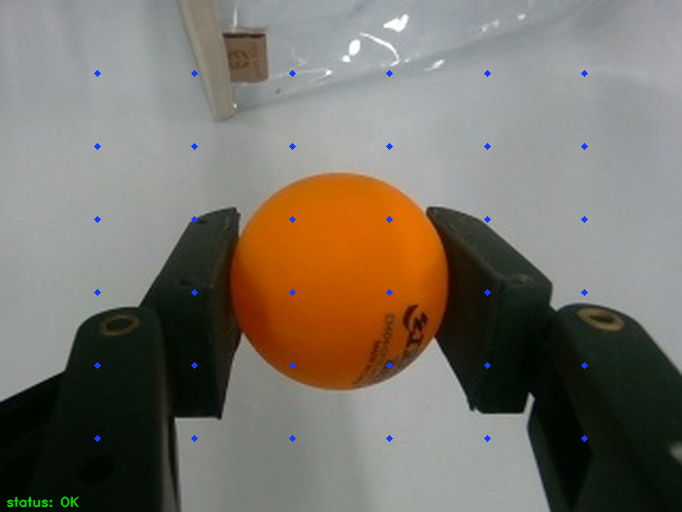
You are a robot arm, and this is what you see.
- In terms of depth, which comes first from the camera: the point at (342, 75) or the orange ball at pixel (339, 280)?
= orange ball at pixel (339, 280)
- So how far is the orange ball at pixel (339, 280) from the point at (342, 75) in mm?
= 189
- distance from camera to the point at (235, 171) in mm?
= 237
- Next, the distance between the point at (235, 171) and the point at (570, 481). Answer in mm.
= 204
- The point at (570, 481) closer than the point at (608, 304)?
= yes
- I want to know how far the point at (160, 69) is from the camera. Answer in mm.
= 244
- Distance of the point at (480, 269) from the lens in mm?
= 84
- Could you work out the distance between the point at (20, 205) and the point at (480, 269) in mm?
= 252
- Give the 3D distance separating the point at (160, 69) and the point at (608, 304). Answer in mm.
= 256
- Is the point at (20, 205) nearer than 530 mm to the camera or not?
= yes
